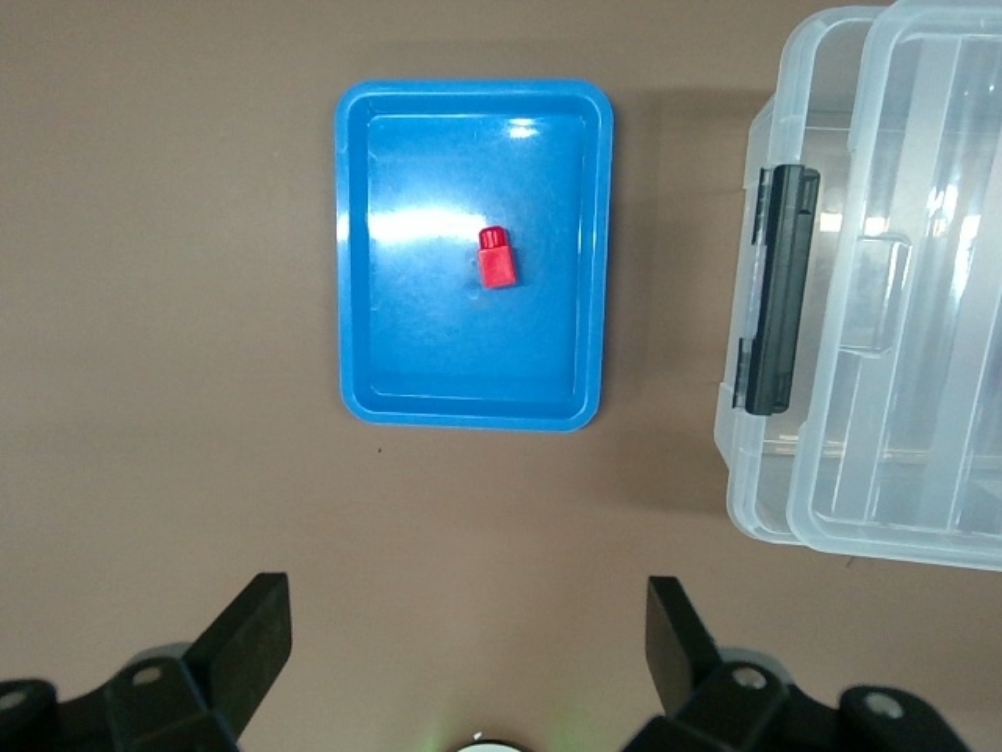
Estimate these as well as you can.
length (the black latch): 17.7 cm.
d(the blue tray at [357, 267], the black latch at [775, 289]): 39.0 cm.
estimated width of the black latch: 3.2 cm.
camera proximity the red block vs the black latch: The black latch.
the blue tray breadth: 26.4 cm.
